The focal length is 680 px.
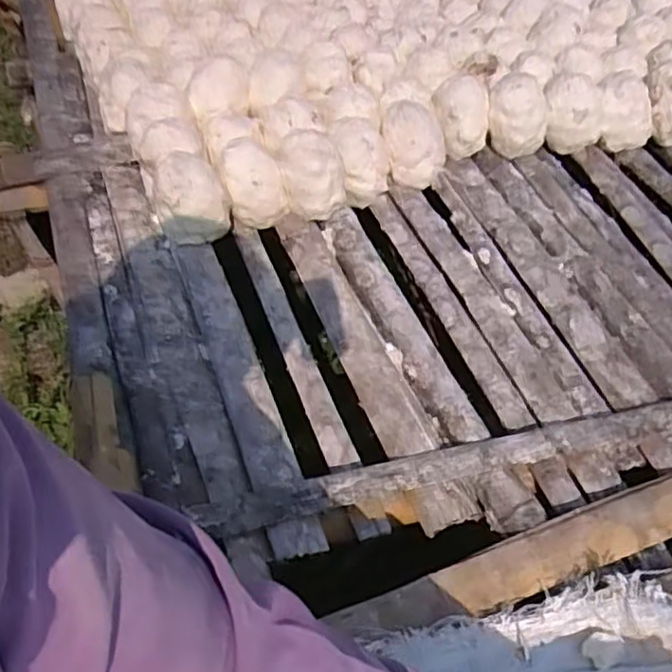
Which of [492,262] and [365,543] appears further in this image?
[492,262]

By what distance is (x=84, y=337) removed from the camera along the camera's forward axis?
728 mm

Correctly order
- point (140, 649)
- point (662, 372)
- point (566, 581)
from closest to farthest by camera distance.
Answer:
point (140, 649) < point (566, 581) < point (662, 372)

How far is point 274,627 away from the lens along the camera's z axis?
1.086 feet

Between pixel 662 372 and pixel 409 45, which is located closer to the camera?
pixel 662 372

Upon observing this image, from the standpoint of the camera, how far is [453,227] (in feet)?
2.903

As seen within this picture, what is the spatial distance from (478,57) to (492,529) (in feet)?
2.226

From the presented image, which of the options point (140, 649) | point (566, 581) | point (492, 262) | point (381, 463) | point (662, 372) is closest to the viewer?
point (140, 649)

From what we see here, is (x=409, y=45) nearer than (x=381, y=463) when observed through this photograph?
No

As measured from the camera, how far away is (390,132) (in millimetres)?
897

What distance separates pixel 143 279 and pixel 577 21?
2.449 ft

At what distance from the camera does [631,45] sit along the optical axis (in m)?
1.038

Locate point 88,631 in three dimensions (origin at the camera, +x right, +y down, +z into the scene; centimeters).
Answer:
(-8.1, 9.7, 22.4)

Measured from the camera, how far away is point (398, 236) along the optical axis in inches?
34.79

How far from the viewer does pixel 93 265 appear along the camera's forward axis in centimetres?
79.1

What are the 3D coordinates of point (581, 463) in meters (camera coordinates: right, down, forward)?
(0.246, 0.128, 0.668)

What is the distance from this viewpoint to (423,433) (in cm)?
67.8

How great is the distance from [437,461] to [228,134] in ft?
1.586

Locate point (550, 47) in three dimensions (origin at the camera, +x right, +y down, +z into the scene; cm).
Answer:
(32.1, -43.1, 101.1)

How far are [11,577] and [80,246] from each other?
680mm

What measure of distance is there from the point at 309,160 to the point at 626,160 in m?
0.494

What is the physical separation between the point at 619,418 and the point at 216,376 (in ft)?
1.367

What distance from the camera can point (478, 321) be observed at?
0.780 metres
